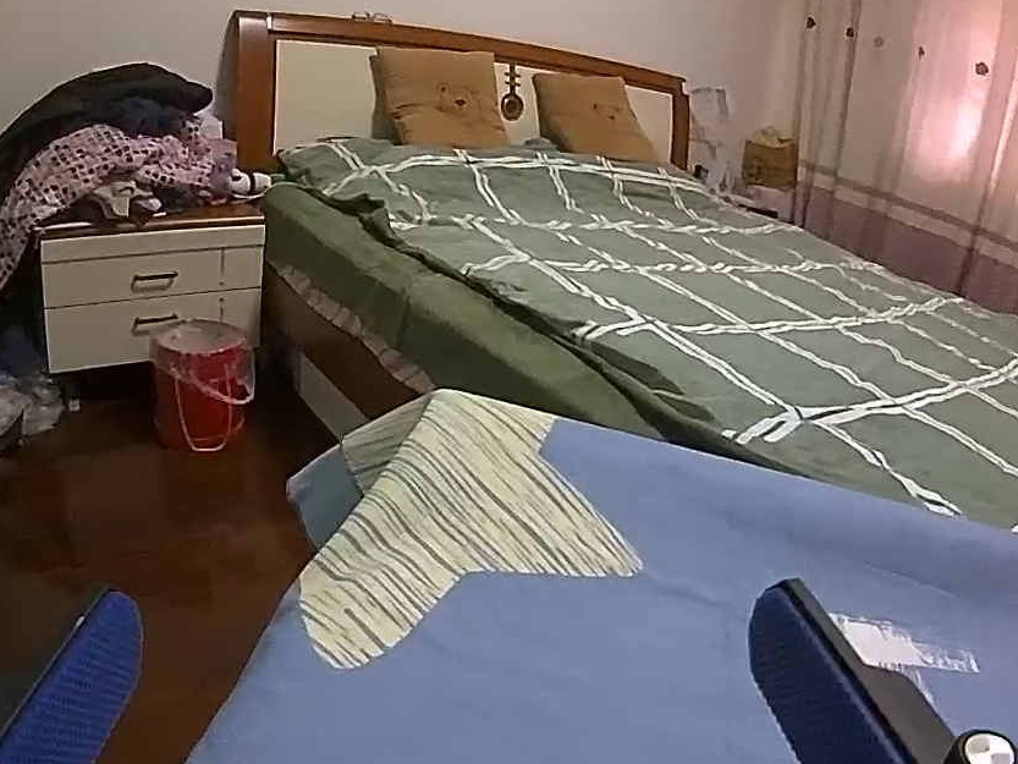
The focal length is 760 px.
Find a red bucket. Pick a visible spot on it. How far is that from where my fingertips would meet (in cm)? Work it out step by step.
Where the fingertips would meet: at (436, 585), depth ~ 13.1 cm
Red bucket: at (201, 362), depth ~ 180.1 cm
Forward = object depth - fingertip depth = 180.1 - 13.1 = 167.0 cm
Right of the fingertips ~ -58.5 cm
Down from the fingertips ~ -10.2 cm
Total distance = sqrt(forward**2 + right**2 + down**2) = sqrt(167.0**2 + (-58.5)**2 + (-10.2)**2) = 177.2 cm
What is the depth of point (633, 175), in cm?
255.3
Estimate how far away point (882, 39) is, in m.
2.818
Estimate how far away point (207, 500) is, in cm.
167.6
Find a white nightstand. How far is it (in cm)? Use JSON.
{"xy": [113, 280], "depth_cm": 178.8}
